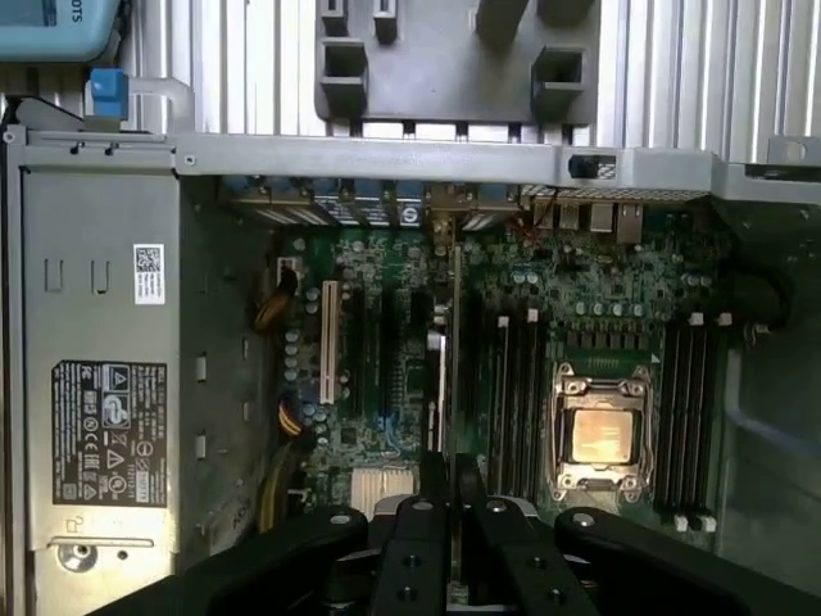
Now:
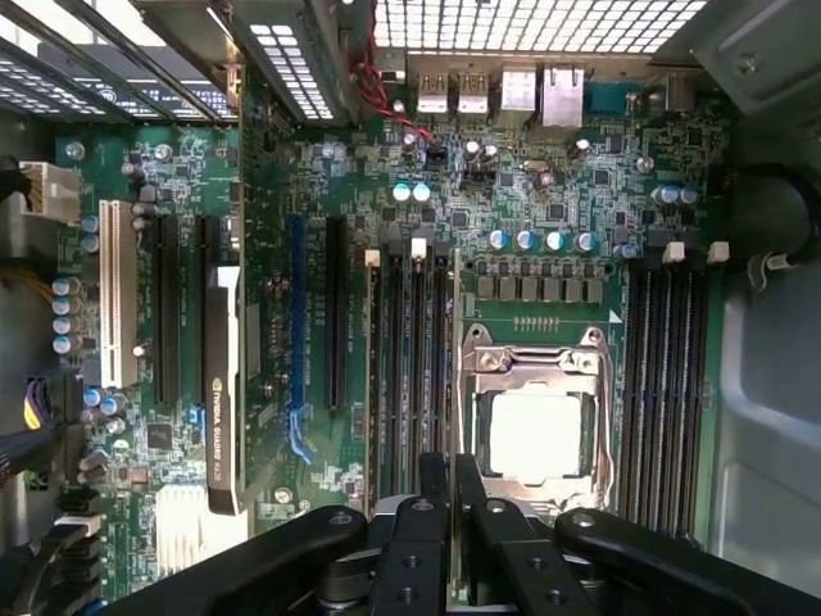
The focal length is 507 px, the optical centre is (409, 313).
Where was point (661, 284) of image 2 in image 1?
[686, 337]
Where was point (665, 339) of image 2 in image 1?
[688, 374]
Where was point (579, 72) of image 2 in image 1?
[640, 208]
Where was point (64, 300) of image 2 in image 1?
[294, 345]
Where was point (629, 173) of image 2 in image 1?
[666, 264]
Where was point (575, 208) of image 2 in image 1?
[630, 287]
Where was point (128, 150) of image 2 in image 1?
[334, 244]
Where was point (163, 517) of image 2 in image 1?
[355, 490]
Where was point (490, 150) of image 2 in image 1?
[578, 251]
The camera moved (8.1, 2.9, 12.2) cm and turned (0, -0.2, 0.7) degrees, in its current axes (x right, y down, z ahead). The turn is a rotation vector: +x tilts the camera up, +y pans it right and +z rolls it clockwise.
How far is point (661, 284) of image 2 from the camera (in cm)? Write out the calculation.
Same point in image 1: (686, 337)
Lens distortion: small
Without the rotation = (686, 337) rotated by (0, 0.2, -0.7) degrees = (689, 334)
Disparity in y = 334 - 284 = 50 px
Pixels from centre = 334 - 313 = 21 px
Depth = (focal length * move down - pixels from centre * move ahead) / disparity = (507 * 2.9 - 21 * 12.2) / 50 = (1470.3 - 256.2) / 50 = 1214.1 / 50 = 24.3 cm
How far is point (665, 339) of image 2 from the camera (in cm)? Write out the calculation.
Same point in image 1: (688, 374)
Lens distortion: small
Without the rotation = (688, 374) rotated by (0, 0.2, -0.7) degrees = (691, 371)
Disparity in y = 371 - 339 = 32 px
Pixels from centre = 371 - 313 = 58 px
Depth = (focal length * move down - pixels from centre * move ahead) / disparity = (507 * 2.9 - 58 * 12.2) / 32 = (1470.3 - 707.6) / 32 = 762.7 / 32 = 23.8 cm
